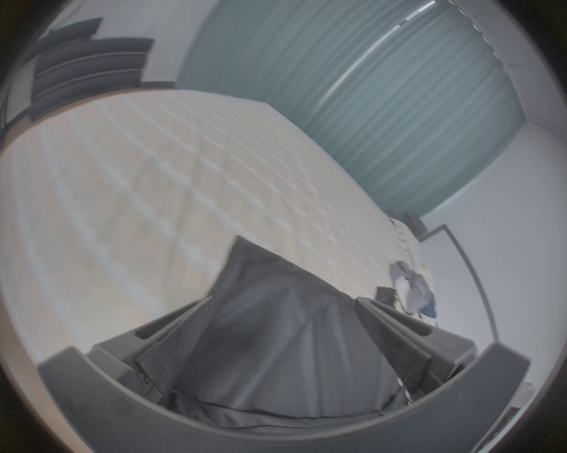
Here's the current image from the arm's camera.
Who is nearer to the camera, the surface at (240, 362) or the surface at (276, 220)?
The surface at (240, 362), I think.

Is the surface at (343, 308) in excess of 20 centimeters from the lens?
yes

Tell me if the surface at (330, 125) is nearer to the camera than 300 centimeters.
yes

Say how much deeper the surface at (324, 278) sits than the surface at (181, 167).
I'd say 6.6 centimeters.

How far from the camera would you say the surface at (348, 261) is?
It's roughly 38.9 centimeters from the lens.

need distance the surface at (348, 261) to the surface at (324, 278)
Looks like 13.3 centimeters.

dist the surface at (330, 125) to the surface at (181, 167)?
About 144.1 centimeters apart.

